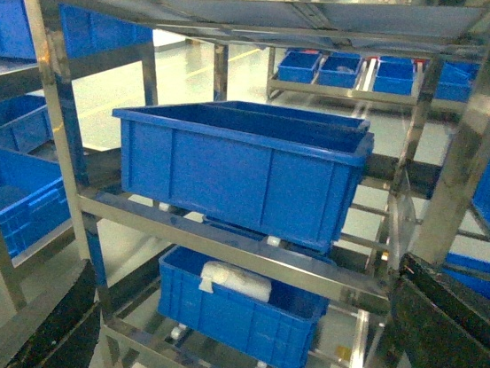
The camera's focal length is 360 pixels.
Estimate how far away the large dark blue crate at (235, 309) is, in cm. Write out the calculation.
Physical size ≈ 40.5 cm
Edge pixels: (161, 281), (312, 338)
Apparent size = √((312 − 161)² + (338 − 281)²) = 161 px
Depth = focal length × physical size ÷ apparent size = 360 × 40.5 ÷ 161 = 90.6 cm
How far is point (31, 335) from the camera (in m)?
0.071
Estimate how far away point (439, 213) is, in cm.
42.8
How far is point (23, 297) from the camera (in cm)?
102.8
